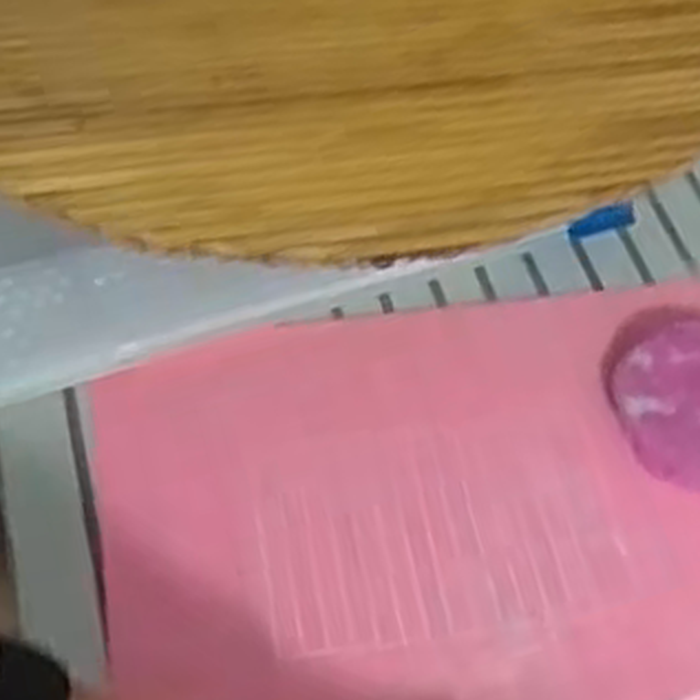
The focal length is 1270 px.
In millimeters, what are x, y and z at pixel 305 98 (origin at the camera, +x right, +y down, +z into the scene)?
(-17, -96, 475)

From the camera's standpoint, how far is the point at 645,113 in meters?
0.482

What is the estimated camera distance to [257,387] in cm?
53.9

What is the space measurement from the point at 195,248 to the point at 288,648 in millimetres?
158

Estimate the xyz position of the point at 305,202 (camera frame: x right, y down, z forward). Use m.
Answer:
(-0.016, -0.053, 0.451)

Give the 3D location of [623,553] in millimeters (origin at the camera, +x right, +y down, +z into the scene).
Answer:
(108, 79, 522)

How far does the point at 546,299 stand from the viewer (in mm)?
584

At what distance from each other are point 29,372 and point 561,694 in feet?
0.801

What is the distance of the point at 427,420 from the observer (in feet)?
1.772

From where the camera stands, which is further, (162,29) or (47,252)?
(47,252)

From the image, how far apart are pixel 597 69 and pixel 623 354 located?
0.131 metres

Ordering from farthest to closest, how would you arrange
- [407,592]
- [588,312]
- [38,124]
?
[588,312] > [407,592] > [38,124]

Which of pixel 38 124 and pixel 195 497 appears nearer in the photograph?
pixel 38 124

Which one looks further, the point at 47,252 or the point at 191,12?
the point at 47,252

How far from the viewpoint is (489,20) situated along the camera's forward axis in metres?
0.508

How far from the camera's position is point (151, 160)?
45.2cm

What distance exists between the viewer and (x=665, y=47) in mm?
503

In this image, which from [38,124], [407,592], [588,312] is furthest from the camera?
[588,312]

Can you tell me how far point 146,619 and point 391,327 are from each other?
0.541ft

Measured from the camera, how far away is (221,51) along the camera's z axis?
0.483m

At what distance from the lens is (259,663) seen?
48.6 centimetres

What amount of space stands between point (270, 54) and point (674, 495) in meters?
0.242

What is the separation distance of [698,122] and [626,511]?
15.9cm
